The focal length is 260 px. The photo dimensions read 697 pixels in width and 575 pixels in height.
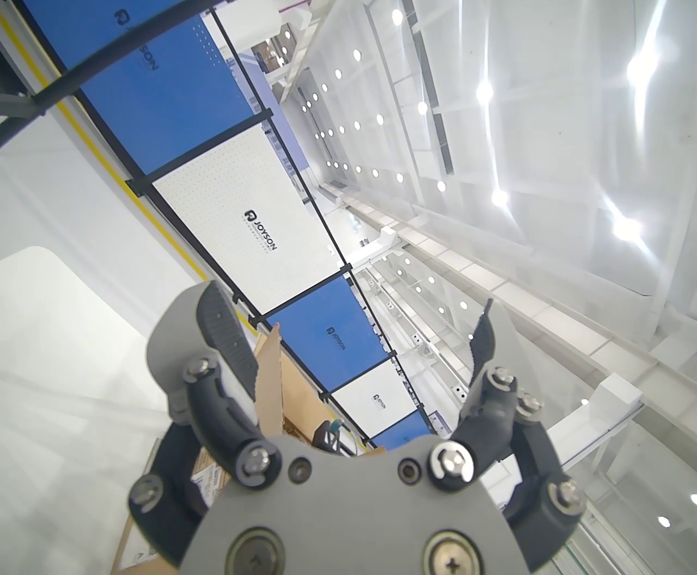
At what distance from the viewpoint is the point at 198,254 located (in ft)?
7.526

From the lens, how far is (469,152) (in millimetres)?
9386

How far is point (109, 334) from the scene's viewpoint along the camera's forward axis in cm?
40.7

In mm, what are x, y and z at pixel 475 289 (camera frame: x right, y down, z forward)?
(4758, 101, 10350)

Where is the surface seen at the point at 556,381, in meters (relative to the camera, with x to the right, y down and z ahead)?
(6.367, 2.990, 7.981)

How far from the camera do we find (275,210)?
7.565 ft

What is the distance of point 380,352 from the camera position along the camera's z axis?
3420 millimetres

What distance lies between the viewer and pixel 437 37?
25.968 ft

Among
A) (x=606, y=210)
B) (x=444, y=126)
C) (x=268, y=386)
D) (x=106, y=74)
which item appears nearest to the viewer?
(x=268, y=386)

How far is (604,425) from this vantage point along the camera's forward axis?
6.021 metres

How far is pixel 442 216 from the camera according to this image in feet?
38.845

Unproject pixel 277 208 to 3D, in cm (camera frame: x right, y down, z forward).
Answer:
(-68.8, -70.6, 230.3)

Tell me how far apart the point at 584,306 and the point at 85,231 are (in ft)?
35.884

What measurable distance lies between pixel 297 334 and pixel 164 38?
267.6 cm

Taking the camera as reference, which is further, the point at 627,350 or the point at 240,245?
the point at 627,350

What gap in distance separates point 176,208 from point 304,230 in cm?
106.1

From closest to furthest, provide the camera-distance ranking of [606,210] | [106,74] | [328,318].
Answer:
[106,74] < [328,318] < [606,210]

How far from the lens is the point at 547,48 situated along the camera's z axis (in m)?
5.676

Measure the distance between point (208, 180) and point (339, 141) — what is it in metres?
15.878

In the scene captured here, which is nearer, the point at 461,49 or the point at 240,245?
the point at 240,245

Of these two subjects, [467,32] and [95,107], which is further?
[467,32]

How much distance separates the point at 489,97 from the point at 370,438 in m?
9.752

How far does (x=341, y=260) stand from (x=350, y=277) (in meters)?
0.238
